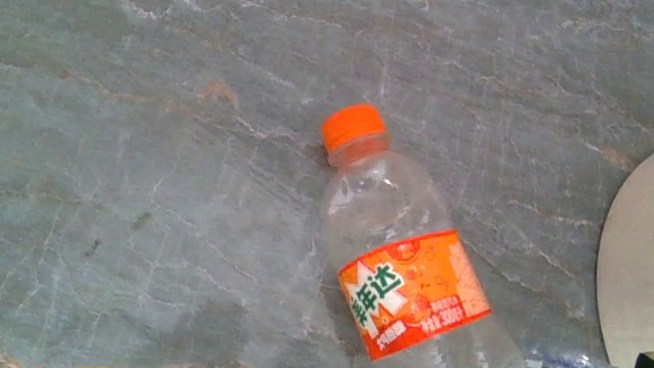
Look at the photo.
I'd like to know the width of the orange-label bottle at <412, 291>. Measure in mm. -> Roughly 55 mm
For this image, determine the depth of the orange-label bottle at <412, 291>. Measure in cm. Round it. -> Roughly 21 cm
